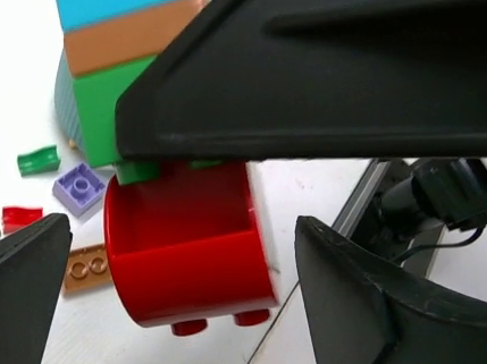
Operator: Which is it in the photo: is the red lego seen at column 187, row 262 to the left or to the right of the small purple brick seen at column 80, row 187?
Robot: right
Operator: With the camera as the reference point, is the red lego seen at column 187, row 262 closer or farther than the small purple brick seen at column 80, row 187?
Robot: closer
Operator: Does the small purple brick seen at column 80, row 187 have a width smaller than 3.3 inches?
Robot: yes
